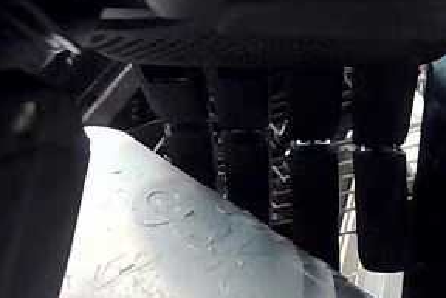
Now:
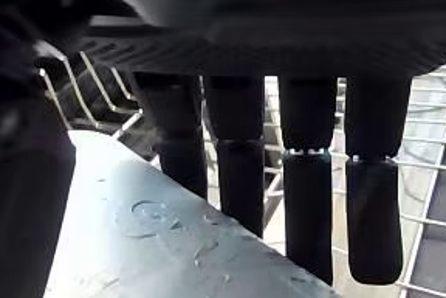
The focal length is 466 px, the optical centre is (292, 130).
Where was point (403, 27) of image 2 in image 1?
on the gripper
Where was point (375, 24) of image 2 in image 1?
on the gripper
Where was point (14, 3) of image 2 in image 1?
on the gripper
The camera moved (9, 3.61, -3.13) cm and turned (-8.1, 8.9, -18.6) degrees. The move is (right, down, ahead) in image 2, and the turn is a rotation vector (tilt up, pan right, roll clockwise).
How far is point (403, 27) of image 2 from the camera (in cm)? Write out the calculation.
Same point in image 1: it moves with the camera, so can't triangulate
Depth by eye ≈ 6.5 cm
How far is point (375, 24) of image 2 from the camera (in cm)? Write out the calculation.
Same point in image 1: it moves with the camera, so can't triangulate
Depth by eye ≈ 6.4 cm
